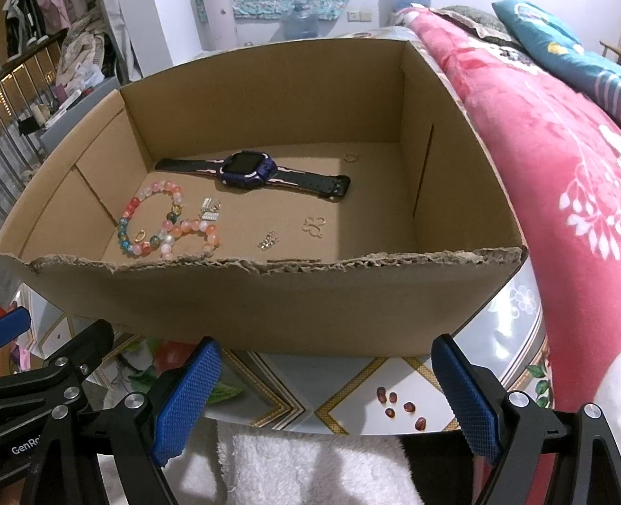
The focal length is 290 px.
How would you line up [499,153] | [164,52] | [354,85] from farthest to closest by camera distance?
[164,52] → [499,153] → [354,85]

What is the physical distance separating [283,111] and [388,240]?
154mm

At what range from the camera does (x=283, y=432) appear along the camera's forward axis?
13.9 cm

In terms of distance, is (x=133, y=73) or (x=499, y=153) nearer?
(x=499, y=153)

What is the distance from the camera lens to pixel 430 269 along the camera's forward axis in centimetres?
7.0

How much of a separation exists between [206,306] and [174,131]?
0.247 meters

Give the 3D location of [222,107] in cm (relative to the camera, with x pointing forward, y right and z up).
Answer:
(24.6, -8.5, 13.8)

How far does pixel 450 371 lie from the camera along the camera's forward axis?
0.267ft

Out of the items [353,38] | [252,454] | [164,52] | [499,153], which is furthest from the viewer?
[164,52]

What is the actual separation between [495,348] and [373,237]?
112 millimetres

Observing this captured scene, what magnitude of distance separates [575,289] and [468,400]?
16.2cm

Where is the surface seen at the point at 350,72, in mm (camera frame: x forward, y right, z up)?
(209, 31, 151)

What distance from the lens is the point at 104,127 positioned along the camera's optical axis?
0.707 ft

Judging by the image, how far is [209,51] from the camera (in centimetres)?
161.4

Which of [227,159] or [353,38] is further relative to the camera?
[227,159]

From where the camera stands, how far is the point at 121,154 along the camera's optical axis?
0.247 m

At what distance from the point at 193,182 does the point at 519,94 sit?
0.409 meters

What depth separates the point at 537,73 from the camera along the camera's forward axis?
1.141 ft

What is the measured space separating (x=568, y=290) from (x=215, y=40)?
2.210 metres

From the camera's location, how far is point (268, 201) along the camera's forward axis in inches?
9.22

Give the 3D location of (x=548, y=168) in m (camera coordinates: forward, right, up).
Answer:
(0.194, 0.217, 0.081)

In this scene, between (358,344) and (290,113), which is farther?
(290,113)

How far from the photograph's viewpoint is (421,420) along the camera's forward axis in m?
0.130
